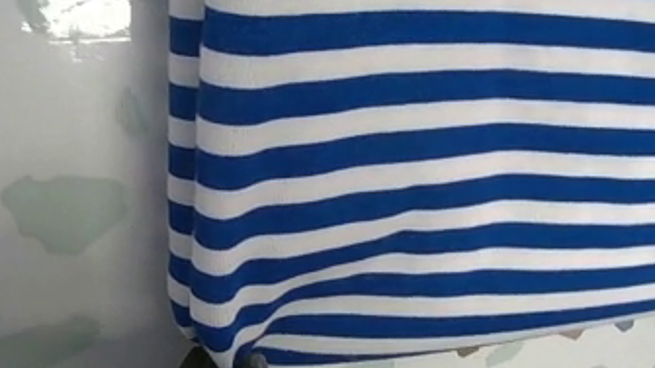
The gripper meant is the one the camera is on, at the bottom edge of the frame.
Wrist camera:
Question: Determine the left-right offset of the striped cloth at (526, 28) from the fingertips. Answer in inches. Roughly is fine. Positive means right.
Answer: 2

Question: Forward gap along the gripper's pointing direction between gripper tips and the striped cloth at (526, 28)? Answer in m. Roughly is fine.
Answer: 0.03

